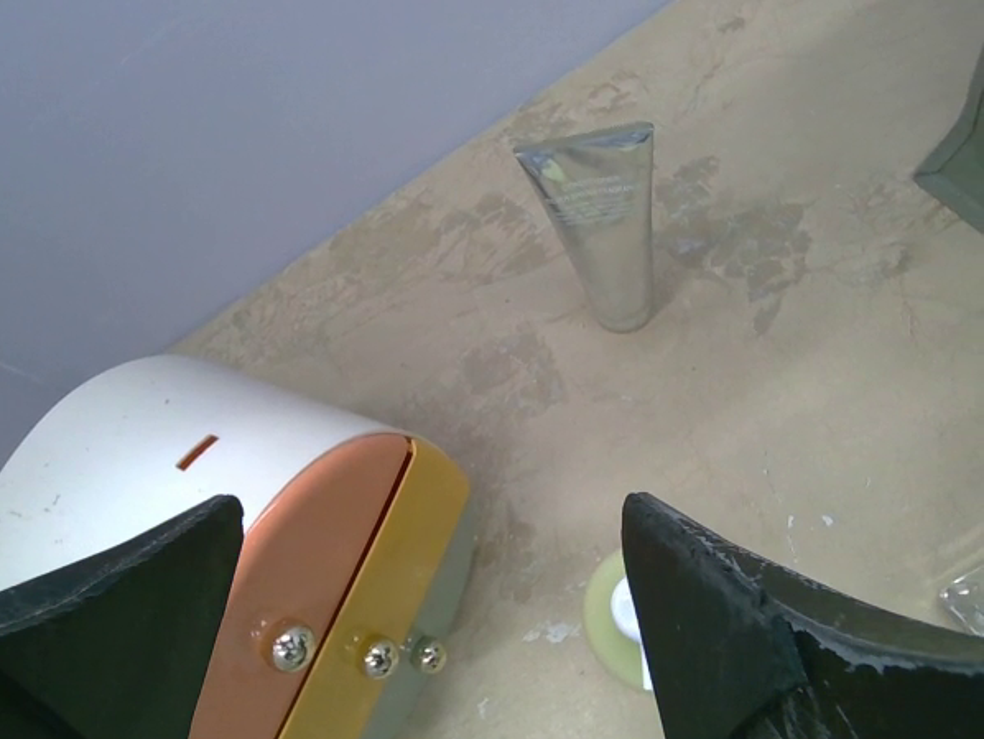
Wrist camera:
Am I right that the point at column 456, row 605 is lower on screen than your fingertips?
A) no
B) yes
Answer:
B
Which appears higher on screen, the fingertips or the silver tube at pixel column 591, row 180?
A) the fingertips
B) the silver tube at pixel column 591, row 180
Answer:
B
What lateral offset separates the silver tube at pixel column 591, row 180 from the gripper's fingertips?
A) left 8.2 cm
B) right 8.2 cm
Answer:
B
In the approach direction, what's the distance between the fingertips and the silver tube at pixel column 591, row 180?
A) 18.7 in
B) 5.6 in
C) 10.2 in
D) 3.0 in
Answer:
C
